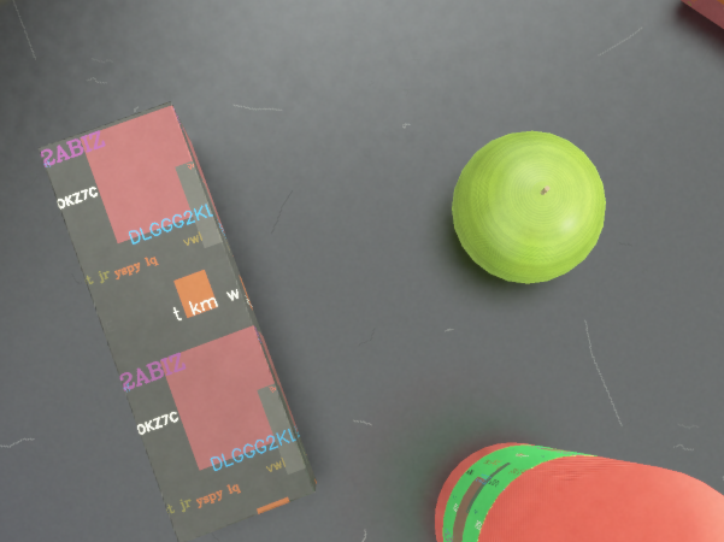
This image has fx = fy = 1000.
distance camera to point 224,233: 568mm.
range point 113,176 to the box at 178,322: 80mm.
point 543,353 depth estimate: 568mm.
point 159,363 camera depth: 488mm.
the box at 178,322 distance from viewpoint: 491mm.
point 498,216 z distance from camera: 508mm.
